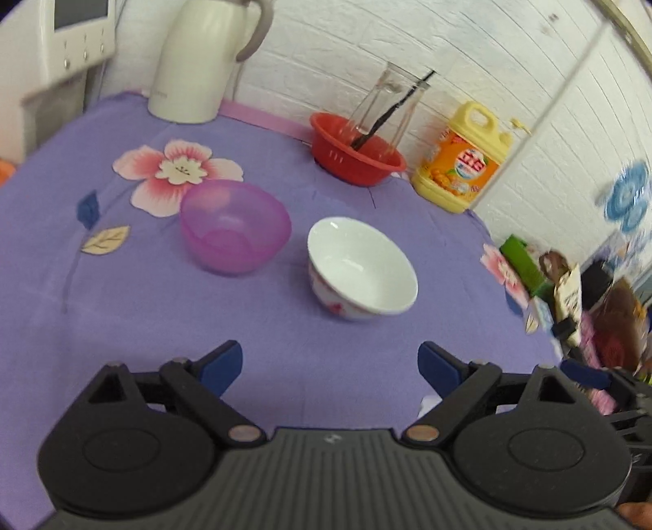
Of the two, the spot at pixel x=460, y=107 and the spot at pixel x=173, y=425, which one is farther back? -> spot at pixel x=460, y=107
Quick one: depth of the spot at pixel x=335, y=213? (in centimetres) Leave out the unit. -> 39.9
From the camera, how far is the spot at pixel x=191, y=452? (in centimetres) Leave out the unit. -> 4.9
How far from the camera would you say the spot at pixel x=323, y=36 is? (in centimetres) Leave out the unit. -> 42.7
